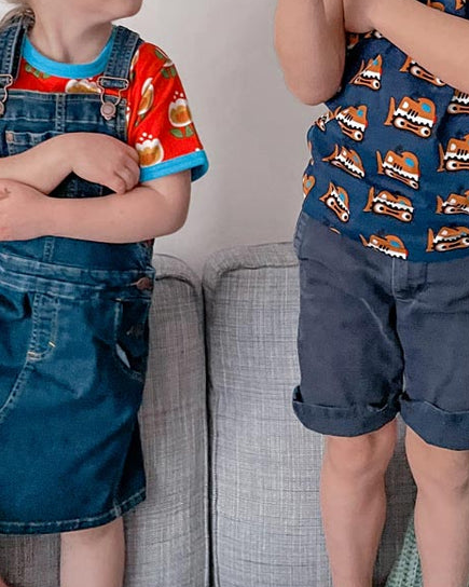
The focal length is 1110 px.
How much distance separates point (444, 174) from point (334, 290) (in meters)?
0.21

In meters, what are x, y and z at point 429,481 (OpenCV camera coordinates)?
(0.24, 0.23, 1.41)

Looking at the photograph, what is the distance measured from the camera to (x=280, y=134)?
1855mm

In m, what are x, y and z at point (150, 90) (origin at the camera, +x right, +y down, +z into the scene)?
(-0.11, -0.25, 1.37)

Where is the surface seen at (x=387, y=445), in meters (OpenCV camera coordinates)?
(0.20, 0.20, 1.46)

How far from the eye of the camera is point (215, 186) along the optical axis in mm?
1872

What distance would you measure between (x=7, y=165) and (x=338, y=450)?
554 millimetres

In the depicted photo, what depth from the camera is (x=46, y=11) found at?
1372 millimetres

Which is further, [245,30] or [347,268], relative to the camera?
[245,30]

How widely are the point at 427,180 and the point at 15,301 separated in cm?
53

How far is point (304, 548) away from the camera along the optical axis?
1599 mm

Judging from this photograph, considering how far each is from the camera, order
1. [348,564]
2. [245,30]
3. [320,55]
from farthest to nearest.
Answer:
[245,30]
[348,564]
[320,55]

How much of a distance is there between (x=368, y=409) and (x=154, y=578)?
16.3 inches

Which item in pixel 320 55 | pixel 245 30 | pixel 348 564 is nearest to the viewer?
pixel 320 55

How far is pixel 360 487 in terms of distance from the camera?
1.47m

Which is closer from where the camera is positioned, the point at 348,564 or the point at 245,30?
the point at 348,564

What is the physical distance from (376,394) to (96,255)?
39cm

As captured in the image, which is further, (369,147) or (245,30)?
(245,30)

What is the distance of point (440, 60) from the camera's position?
3.83ft

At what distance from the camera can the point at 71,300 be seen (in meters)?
1.39

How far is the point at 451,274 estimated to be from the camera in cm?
129

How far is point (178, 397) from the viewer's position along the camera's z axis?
1.60 meters

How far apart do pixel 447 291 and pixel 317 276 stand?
0.54 ft
